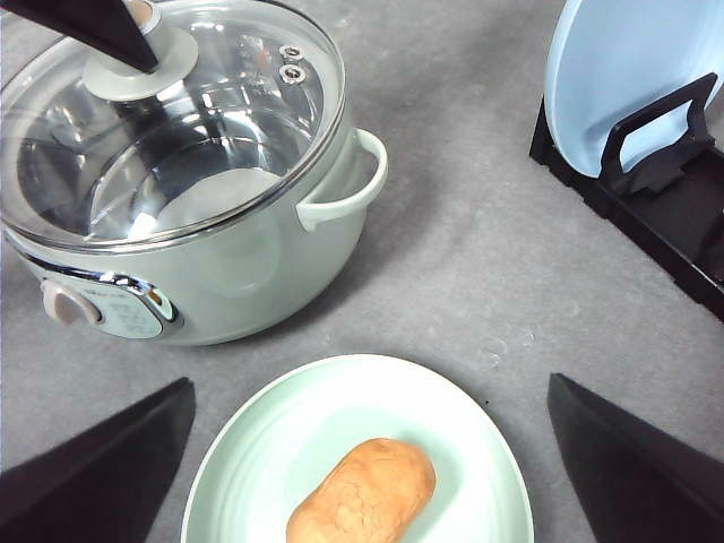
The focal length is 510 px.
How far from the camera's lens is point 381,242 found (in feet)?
1.409

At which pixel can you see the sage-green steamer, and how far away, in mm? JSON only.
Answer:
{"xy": [249, 272], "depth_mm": 312}

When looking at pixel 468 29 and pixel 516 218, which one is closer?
pixel 516 218

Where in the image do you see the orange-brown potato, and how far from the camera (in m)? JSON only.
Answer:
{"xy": [362, 491], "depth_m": 0.271}

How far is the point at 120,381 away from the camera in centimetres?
38.0

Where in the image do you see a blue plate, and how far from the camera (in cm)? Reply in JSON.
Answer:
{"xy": [622, 79], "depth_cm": 40.4}

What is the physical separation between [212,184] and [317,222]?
0.176m

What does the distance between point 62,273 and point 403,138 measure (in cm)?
31.6

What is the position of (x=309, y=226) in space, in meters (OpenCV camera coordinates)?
(-0.038, -0.027, 0.313)

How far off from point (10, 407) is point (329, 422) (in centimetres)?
23.8

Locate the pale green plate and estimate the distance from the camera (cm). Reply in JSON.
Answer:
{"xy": [283, 429], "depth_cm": 33.9}

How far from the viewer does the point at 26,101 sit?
1.192 ft

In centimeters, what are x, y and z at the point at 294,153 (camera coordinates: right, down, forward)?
(-6.4, -9.7, 42.6)

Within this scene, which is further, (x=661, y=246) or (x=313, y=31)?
(x=661, y=246)

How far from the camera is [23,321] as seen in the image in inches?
16.33

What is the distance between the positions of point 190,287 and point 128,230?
5.34 inches

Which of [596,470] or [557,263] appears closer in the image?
[596,470]

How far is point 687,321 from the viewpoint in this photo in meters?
0.370

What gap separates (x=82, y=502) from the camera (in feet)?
0.242

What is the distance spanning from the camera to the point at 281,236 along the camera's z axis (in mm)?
308

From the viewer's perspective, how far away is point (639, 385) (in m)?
0.348
